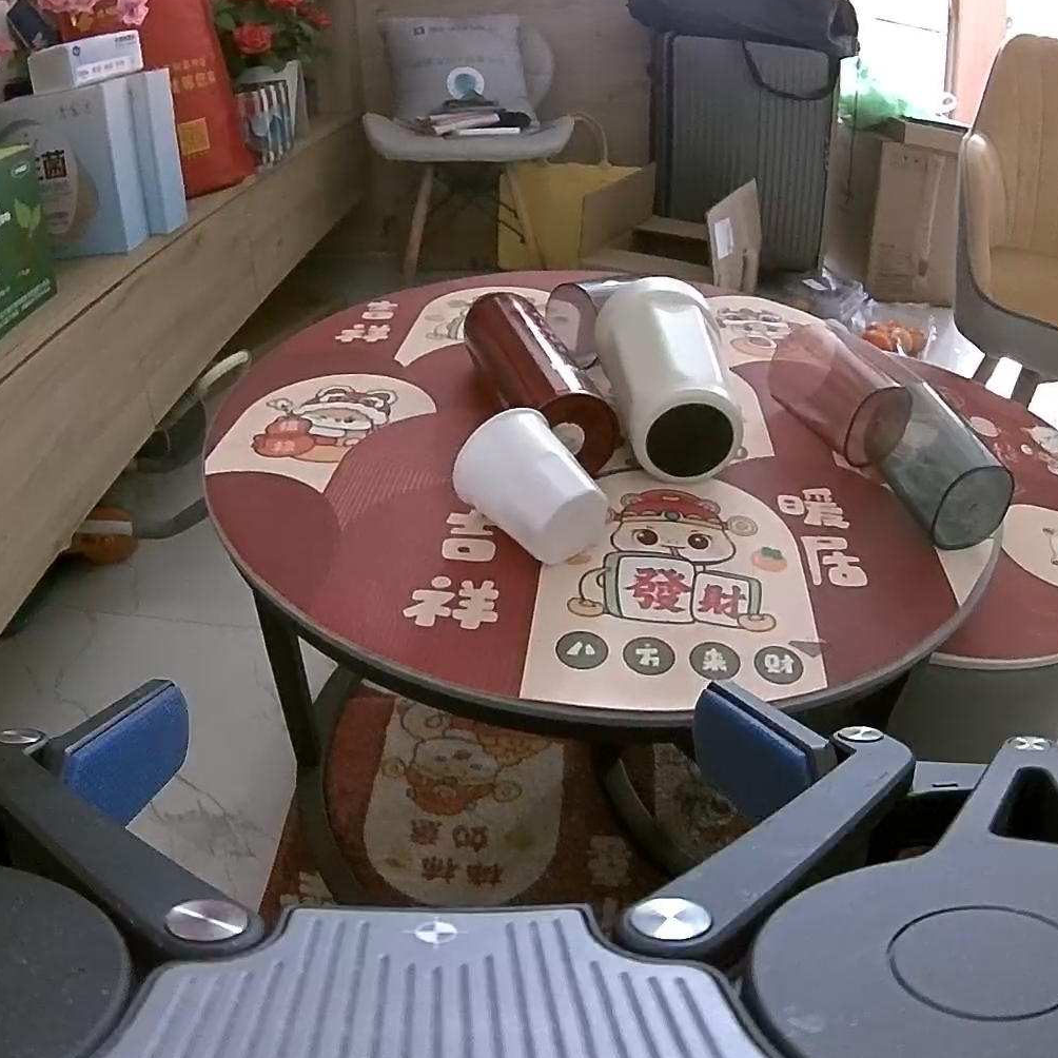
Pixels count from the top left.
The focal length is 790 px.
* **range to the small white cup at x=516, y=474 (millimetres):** 392
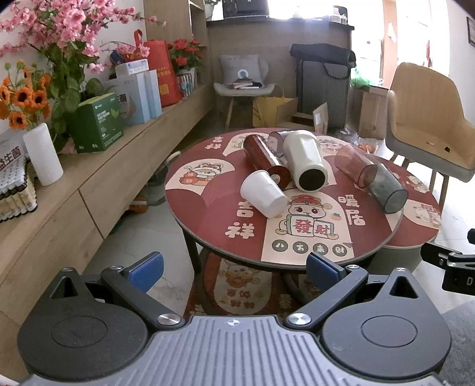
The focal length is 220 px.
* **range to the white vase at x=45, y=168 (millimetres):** 496
